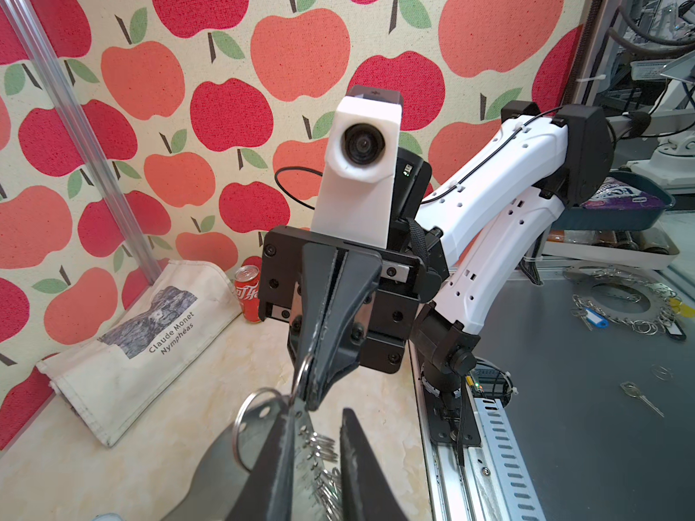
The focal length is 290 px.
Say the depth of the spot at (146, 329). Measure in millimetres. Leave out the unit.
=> 546
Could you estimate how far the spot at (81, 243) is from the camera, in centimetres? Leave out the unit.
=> 63.2
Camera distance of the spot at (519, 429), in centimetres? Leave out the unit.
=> 46.9
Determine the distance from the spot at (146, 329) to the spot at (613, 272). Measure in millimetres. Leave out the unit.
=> 1003
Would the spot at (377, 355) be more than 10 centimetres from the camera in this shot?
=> yes
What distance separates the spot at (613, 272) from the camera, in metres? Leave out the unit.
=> 0.714
